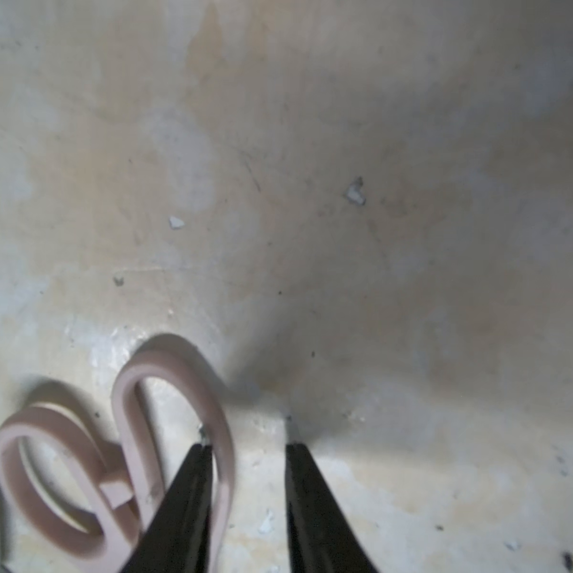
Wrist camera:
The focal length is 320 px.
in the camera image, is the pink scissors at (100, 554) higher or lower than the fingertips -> lower
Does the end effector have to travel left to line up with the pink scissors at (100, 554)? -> yep
